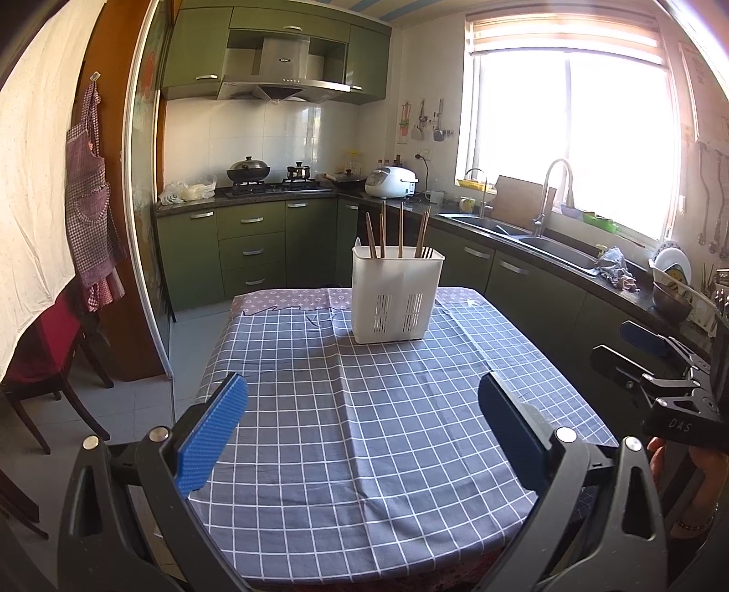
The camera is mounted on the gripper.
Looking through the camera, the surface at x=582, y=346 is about 72.4 centimeters away.
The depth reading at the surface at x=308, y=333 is 50.0 centimeters.
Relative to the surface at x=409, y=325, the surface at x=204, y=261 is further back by 112.7 centimeters.
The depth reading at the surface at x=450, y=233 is 116.0 centimeters.
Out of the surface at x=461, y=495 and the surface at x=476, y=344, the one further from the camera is the surface at x=476, y=344.
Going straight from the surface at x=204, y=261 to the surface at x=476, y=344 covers 169.7 centimeters.
